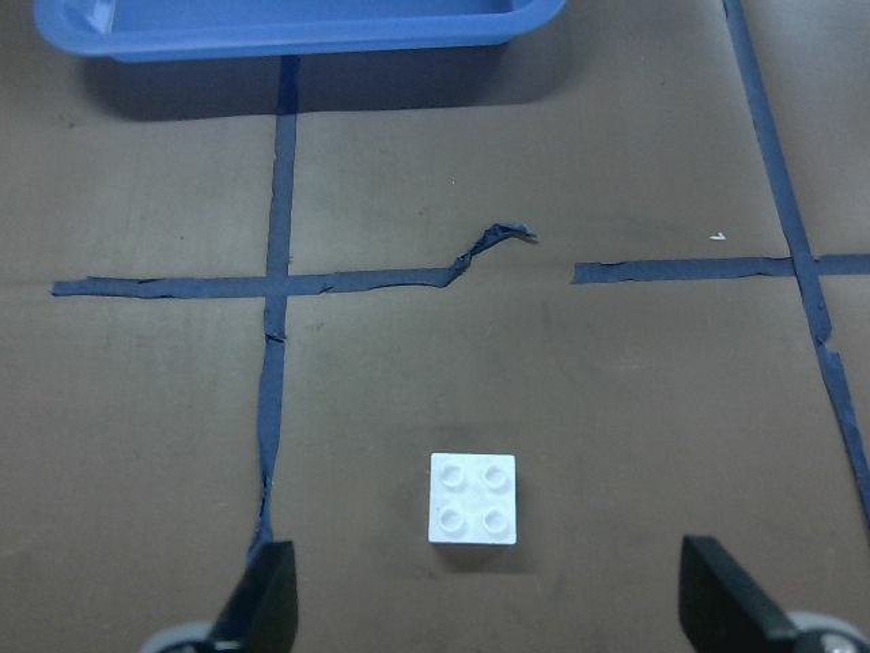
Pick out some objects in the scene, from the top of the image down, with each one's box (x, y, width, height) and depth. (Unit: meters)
blue tape strip: [723, 0, 147, 525]; 0.286 m
blue tape strip: [247, 57, 52, 505]; 0.267 m
blue tape strip: [53, 223, 483, 76]; 0.287 m
blue tape strip: [572, 257, 222, 27]; 0.287 m
white toy block: [428, 453, 89, 91]; 0.234 m

